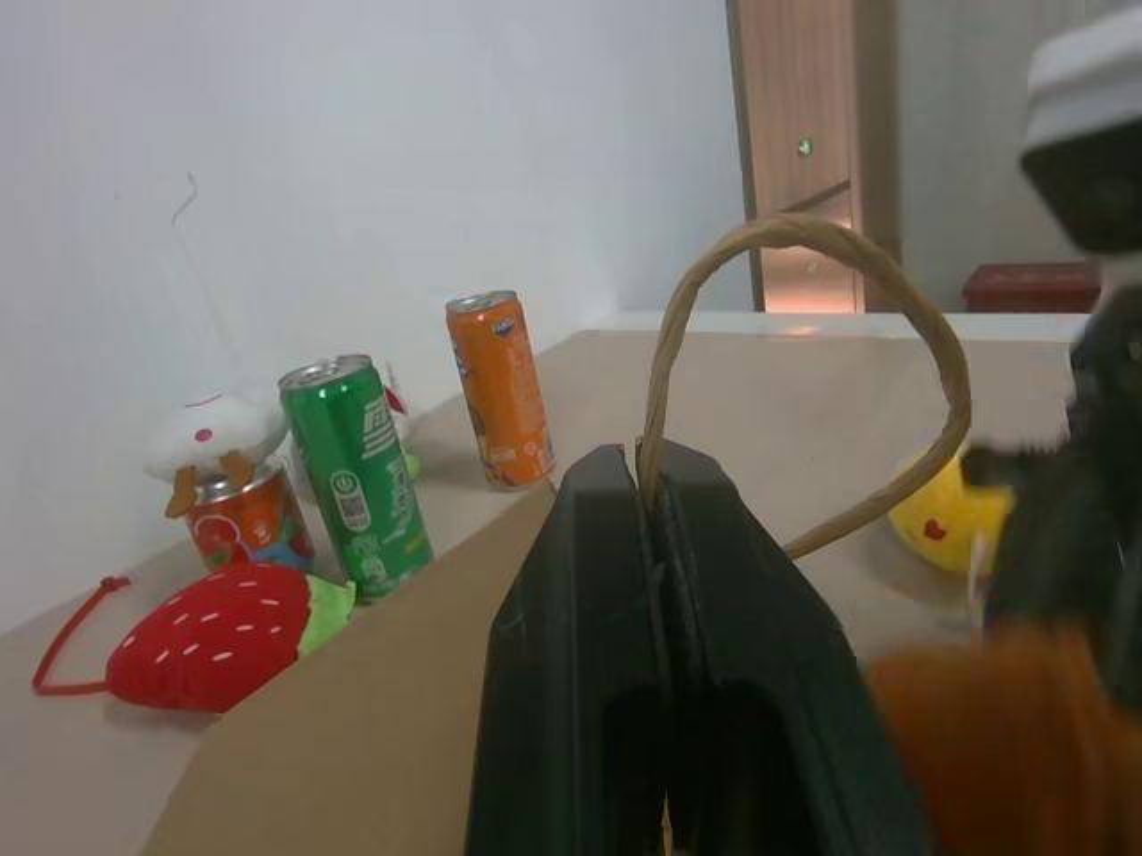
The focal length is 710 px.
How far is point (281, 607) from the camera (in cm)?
36.5
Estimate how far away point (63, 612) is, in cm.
48.4
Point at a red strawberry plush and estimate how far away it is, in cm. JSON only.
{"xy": [247, 619], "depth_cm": 35.3}
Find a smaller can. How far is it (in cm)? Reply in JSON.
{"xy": [486, 321], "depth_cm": 49.8}
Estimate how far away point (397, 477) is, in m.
0.413
